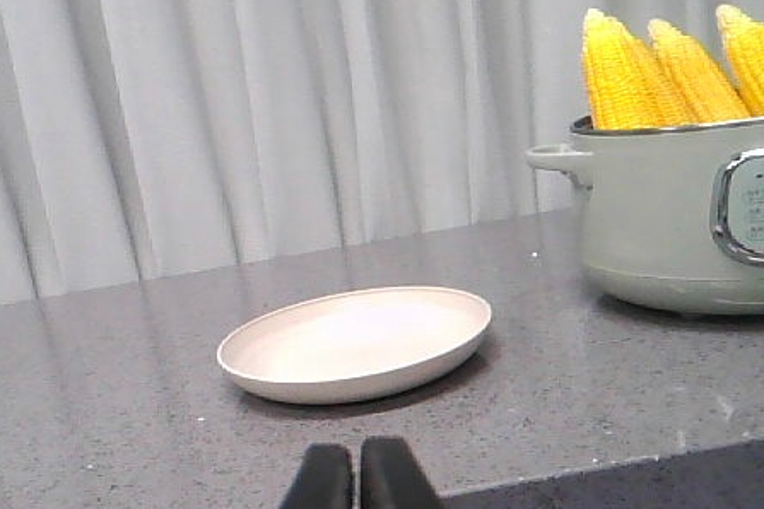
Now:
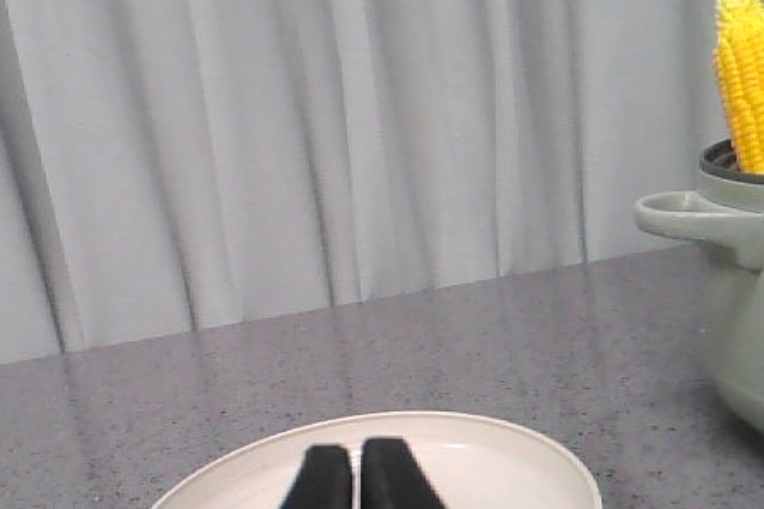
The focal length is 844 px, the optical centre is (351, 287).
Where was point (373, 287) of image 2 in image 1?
[374, 232]
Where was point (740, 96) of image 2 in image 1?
[592, 83]
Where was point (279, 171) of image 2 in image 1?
[302, 143]
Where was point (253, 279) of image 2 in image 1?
[283, 225]
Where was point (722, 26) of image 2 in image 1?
[585, 39]
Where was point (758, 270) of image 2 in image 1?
[590, 187]
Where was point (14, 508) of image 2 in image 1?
[133, 356]
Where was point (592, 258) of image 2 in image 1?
[542, 209]
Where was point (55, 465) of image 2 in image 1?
[154, 336]
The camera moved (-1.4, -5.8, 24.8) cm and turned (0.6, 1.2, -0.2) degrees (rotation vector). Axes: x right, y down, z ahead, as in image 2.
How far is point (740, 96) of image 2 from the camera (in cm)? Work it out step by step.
Match in image 1: (592, 83)
Lens distortion: small
With the camera's turn undone = (592, 83) rotated by (-0.6, -1.2, 0.2) degrees = (573, 94)
Disparity in x = 573 - 740 = -167 px
Pixels from centre = 573 - 351 = 222 px
Depth = (focal length · move right - pixels from centre · move ahead) / disparity = (844 · (-1.4) - 222 · 24.8) / (-167) = (-1181.6 - 5505.6) / (-167) = -6687.2 / (-167) = 40.0 cm
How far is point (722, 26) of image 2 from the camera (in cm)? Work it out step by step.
Match in image 1: (585, 39)
Lens distortion: small
With the camera's turn undone = (585, 39) rotated by (-0.6, -1.2, 0.2) degrees = (566, 51)
Disparity in x = 566 - 722 = -156 px
Pixels from centre = 566 - 351 = 215 px
Depth = (focal length · move right - pixels from centre · move ahead) / disparity = (844 · (-1.4) - 215 · 24.8) / (-156) = (-1181.6 - 5332) / (-156) = -6513.6 / (-156) = 41.8 cm
